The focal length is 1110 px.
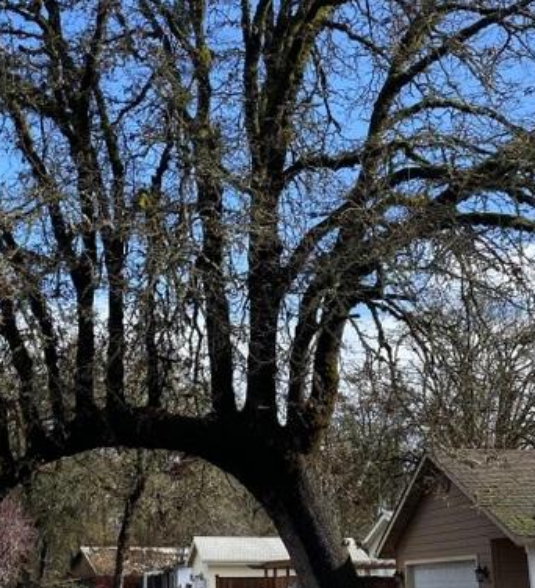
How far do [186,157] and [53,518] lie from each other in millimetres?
62814

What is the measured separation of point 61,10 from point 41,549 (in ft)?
218

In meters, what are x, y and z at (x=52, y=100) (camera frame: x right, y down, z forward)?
(-3.21, -2.88, 16.32)

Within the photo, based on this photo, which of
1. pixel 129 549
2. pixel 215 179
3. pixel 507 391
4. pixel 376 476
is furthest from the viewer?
pixel 129 549

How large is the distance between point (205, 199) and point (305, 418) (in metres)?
4.32

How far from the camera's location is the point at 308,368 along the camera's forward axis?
16494 mm

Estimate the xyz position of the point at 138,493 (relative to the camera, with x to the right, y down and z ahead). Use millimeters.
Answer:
(-5942, 9067, 52014)

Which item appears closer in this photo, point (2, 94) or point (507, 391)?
point (2, 94)

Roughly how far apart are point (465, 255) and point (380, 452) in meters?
7.75

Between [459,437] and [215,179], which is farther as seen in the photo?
[459,437]

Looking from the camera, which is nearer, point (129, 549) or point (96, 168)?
point (96, 168)

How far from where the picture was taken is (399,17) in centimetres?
1629

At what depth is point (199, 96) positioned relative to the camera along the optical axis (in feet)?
53.1

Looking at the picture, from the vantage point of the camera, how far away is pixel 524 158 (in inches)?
540

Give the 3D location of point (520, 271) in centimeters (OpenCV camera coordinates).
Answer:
(315, -30, 1424)

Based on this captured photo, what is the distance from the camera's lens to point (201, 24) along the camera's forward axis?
16.9 m

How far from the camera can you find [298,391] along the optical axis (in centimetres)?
1644

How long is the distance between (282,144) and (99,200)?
8.95 feet

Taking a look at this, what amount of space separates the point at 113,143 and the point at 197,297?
3.55 meters

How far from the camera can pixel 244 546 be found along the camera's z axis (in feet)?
162

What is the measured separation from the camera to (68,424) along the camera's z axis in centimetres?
1692

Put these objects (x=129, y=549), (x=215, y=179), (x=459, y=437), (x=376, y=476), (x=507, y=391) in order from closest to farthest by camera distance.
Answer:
(x=215, y=179)
(x=459, y=437)
(x=376, y=476)
(x=507, y=391)
(x=129, y=549)

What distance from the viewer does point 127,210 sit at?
14.3 meters
